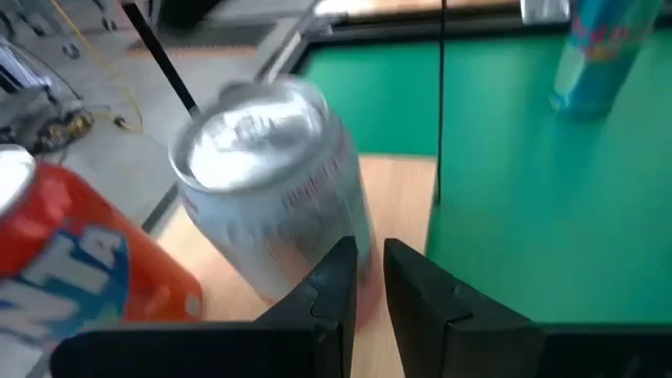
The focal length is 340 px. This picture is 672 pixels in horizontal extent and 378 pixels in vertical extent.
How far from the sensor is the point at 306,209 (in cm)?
10.3

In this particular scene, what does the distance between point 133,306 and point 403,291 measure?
0.14m

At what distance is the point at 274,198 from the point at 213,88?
2.38 m

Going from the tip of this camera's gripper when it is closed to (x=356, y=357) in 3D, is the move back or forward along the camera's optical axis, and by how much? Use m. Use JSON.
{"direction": "forward", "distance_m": 0.066}

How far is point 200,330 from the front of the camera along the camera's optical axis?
0.03 metres

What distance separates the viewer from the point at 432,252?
0.824 feet

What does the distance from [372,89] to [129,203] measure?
1.66 metres

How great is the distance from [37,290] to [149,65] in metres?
3.08

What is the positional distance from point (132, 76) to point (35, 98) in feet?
2.20

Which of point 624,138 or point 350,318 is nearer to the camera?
point 350,318

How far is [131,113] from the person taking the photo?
2.24 m

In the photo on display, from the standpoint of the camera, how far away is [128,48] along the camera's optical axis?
2.98m

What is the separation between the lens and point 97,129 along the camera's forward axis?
2.20 meters

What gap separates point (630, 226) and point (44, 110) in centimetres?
326.3

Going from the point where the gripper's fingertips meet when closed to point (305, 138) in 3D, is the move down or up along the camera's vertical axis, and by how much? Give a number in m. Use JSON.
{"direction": "up", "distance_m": 0.035}

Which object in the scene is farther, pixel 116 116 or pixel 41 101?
pixel 41 101

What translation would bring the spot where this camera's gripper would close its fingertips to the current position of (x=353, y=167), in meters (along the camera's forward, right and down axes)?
(0.005, -0.005, -0.027)

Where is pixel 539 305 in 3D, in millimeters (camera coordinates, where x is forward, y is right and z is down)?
(212, 126, 71)

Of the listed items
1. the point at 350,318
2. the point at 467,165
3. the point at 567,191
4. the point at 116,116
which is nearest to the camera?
the point at 350,318

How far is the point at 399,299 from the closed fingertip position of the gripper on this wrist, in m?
0.03

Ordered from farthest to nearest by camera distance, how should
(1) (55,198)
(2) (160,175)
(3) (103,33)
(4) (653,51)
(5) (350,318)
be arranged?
1. (3) (103,33)
2. (2) (160,175)
3. (4) (653,51)
4. (1) (55,198)
5. (5) (350,318)

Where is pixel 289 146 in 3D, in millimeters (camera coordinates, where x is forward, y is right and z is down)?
(103, -15, -14)

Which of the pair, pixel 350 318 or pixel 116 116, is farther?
pixel 116 116

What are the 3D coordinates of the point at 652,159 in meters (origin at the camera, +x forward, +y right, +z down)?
(0.263, 0.245, -0.026)

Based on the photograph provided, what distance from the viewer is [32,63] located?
2639 millimetres

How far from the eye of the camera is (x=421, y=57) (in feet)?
1.40

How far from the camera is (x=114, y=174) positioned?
184.4cm
